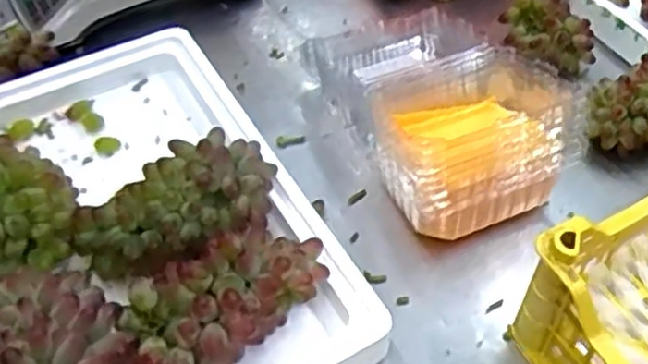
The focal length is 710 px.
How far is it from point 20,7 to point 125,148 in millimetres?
286

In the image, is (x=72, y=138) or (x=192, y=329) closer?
(x=192, y=329)

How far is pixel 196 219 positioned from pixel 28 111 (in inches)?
10.62

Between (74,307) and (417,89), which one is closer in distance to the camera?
(74,307)

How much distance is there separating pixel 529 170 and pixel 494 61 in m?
0.146

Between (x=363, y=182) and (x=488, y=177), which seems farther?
(x=363, y=182)

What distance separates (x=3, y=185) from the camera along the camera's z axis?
0.611 meters

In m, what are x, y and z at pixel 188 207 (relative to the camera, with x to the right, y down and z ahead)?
(-0.110, 0.020, 0.602)

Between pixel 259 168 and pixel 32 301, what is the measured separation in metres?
0.207

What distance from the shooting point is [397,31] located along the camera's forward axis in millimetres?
822

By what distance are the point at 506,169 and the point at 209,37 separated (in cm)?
46.7

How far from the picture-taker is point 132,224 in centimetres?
60.5

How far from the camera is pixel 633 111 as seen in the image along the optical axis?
69.9cm

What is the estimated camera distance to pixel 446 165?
1.900 feet

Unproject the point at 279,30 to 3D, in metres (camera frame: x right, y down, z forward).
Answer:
(-0.052, -0.186, 0.874)

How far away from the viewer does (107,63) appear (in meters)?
0.790

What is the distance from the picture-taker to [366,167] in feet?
2.436

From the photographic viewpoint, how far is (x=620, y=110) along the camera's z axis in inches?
27.59

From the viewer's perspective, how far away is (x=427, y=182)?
58.2 centimetres

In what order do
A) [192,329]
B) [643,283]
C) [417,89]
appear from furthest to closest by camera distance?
[417,89] > [643,283] > [192,329]

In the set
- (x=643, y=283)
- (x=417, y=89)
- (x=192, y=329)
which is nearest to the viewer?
(x=192, y=329)

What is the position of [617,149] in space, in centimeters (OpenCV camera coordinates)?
(31.1, -3.5, 72.8)

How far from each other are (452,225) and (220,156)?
217 mm
